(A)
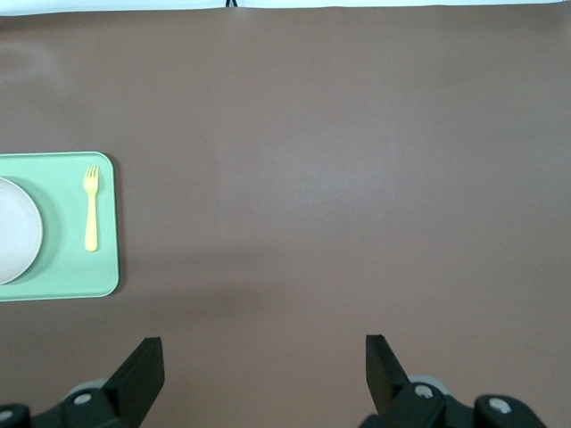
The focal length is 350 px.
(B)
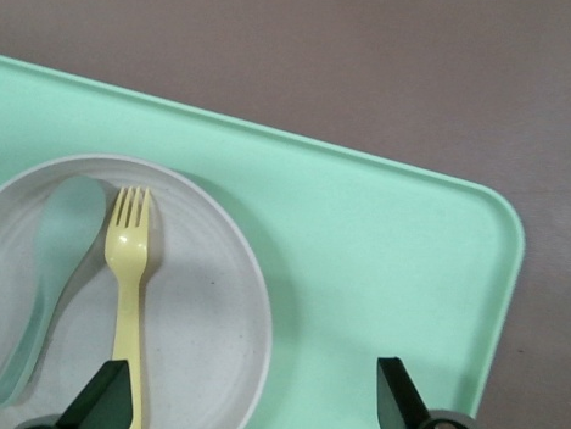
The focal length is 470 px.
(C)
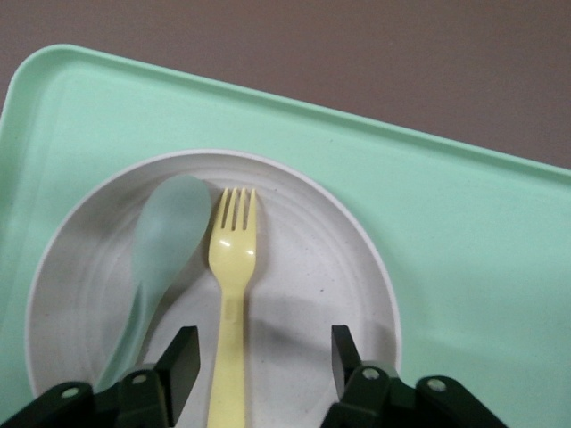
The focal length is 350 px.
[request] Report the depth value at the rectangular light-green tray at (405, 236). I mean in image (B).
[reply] Looks like 27.8 centimeters.
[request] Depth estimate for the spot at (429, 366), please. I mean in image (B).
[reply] About 27.9 centimeters.
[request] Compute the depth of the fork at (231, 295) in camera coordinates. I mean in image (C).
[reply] That's 19.2 centimeters.
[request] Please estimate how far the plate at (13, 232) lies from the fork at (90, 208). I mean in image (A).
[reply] About 14.7 centimeters.
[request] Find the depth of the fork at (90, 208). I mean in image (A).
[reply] Roughly 62.4 centimeters from the viewpoint.
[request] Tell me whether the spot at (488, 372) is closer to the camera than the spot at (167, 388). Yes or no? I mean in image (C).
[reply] No
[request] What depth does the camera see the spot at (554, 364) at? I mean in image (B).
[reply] I'd estimate 27.6 centimeters.
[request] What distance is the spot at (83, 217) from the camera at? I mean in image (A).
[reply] That's 62.7 centimeters.
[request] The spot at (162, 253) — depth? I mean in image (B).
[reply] The spot at (162, 253) sits about 28.9 centimeters away.
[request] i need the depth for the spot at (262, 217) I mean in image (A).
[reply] 63.8 centimeters.
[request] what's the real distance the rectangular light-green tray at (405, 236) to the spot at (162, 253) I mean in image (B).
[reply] Approximately 14.6 centimeters.
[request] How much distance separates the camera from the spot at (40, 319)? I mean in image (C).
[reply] Its depth is about 18.4 centimeters.
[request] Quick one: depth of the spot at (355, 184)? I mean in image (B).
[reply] About 28.0 centimeters from the camera.
